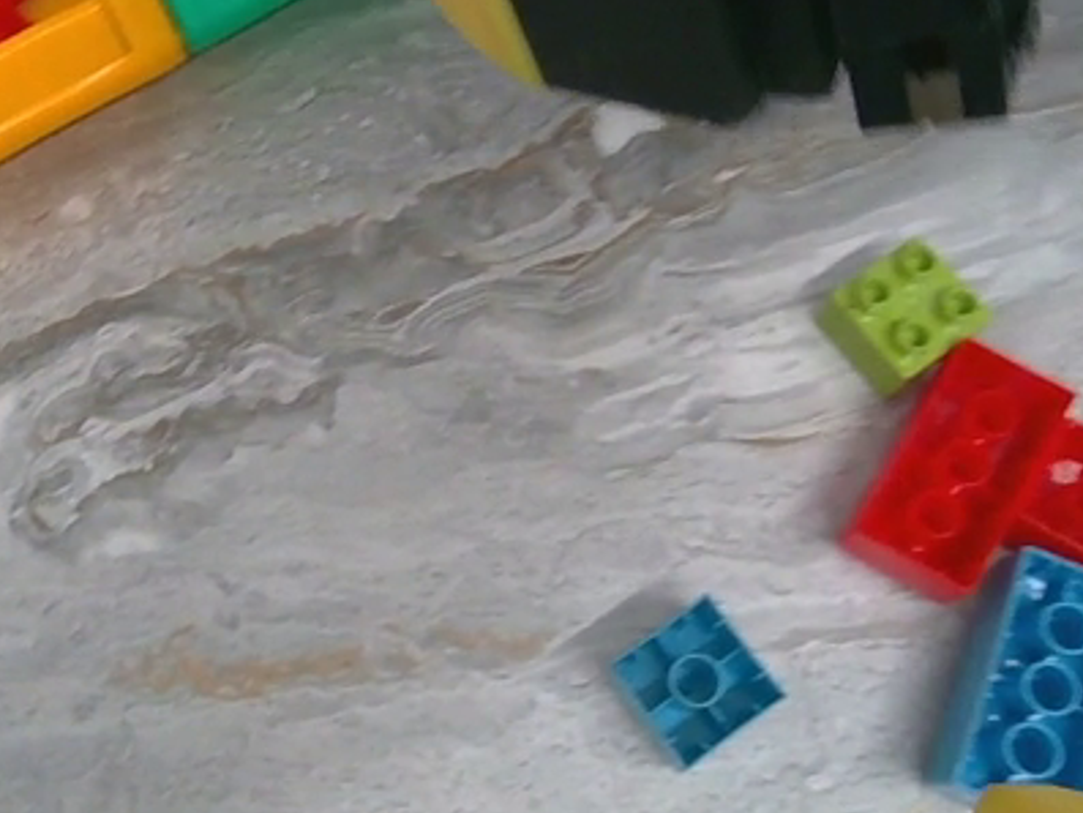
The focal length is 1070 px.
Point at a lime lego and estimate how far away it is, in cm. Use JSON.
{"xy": [904, 309], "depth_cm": 29.6}
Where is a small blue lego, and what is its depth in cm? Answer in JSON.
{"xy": [699, 680], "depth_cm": 26.9}
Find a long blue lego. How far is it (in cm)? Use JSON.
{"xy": [1046, 667], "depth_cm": 26.1}
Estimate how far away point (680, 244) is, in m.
0.33
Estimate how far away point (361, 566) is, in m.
0.31
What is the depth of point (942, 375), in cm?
28.6
